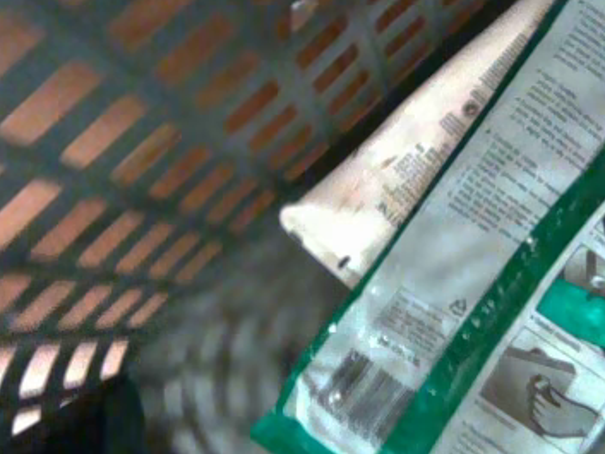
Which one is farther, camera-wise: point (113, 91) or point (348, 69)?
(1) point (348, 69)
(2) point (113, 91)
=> 1
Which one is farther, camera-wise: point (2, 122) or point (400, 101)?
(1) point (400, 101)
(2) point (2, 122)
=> 1
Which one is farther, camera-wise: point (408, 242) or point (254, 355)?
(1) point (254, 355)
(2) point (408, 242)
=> 1
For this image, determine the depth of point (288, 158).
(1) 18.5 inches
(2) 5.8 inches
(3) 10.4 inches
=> 3
